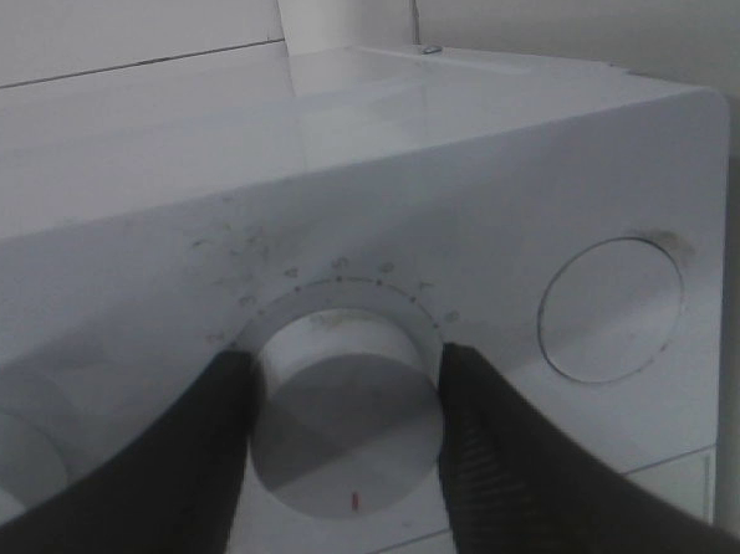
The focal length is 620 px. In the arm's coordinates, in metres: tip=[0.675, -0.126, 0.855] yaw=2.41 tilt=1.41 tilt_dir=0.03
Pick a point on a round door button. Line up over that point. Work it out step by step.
Round door button: at (610, 312)
Spot straight below the gripper: (342, 392)
Error right in the picture ≈ -0.007 m, ignoring height (the point only appears right of the landing spot because of the viewpoint)
Error up in the picture ≈ -0.012 m, ignoring height (the point only appears above the landing spot because of the viewpoint)
Picture right, in the arm's axes = (cos(yaw), sin(yaw)) = (cos(2.41), sin(2.41)) = (-0.744, 0.668)
Picture up, in the arm's axes = (-sin(yaw), cos(yaw)) = (-0.668, -0.744)
Move = error right * picture right + error up * picture up = -0.007 * (-0.744, 0.668) + (-0.012) * (-0.668, -0.744) = (0.013, 0.004) m
New position = tip + move = (0.675, -0.126) + (0.013, 0.004) = (0.688, -0.122) m
Distance to move = sqrt(0.013^2 + 0.004^2) = 0.014 m
Lined up already (within 0.02 m)? 0.014 < 0.02, so yes
